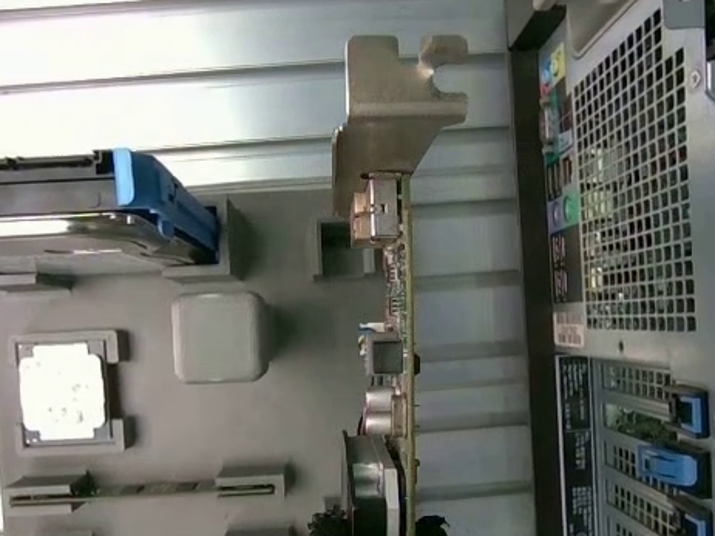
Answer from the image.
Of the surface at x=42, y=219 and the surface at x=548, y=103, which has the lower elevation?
surface at x=548, y=103

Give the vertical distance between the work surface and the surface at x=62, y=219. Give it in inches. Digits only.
6.1

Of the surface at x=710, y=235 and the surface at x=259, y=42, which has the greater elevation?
surface at x=710, y=235

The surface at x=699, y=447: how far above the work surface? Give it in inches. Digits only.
5.5

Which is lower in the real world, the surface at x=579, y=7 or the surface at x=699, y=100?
surface at x=579, y=7

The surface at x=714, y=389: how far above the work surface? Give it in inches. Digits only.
5.9

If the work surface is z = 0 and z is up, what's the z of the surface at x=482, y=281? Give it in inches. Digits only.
0.0

